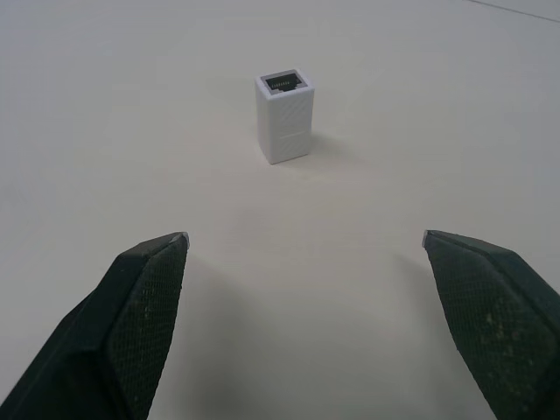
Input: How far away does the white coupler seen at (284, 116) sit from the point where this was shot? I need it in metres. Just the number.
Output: 0.138
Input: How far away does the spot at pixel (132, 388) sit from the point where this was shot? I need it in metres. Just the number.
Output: 0.062
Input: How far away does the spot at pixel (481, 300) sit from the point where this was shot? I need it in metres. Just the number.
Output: 0.072
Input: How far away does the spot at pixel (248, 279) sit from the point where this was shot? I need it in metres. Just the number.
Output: 0.118
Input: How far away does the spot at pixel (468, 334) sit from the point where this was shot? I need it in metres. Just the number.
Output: 0.077
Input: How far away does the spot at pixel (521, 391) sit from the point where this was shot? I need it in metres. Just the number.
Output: 0.061
